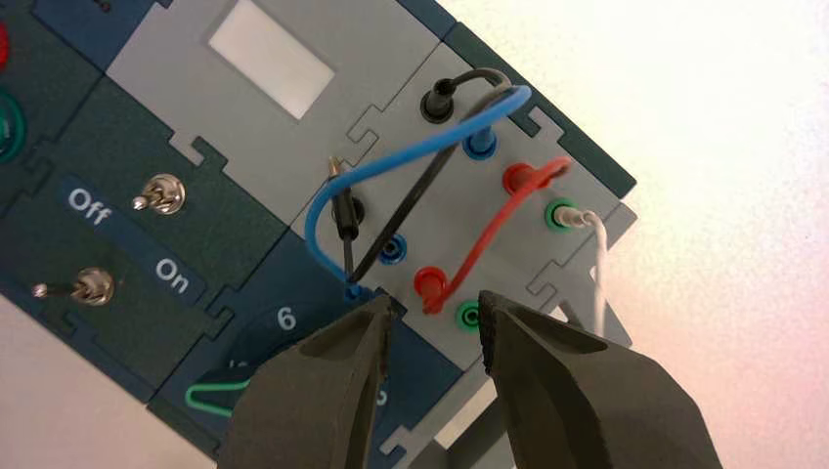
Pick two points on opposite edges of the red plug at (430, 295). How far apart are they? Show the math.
Actual size ≈ 2.0 cm
Edges: (430, 267), (430, 314)
Size in the image = 314 − 267 = 47 px
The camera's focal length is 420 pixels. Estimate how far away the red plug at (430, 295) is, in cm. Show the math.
Depth = focal length × actual size ÷ size in the image = 420 × 2.0 ÷ 47 = 17.9 cm
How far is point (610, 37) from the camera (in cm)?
24.9
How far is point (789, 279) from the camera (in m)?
0.263
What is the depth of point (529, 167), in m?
0.172
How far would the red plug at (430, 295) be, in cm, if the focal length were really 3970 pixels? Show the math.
Depth = focal length × actual size ÷ size in the image = 3970 × 2.0 ÷ 47 = 168.9 cm
